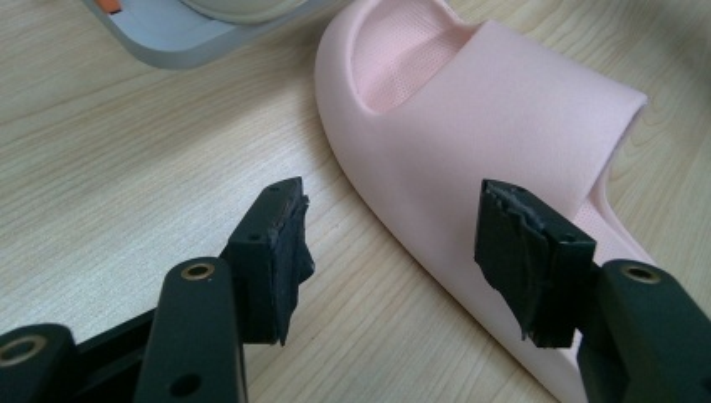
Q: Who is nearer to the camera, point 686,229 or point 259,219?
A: Point 259,219
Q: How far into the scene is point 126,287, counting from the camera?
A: 136 mm
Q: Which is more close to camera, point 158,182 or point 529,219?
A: Point 529,219
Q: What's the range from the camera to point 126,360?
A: 63 mm
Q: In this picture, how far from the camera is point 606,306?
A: 66 mm
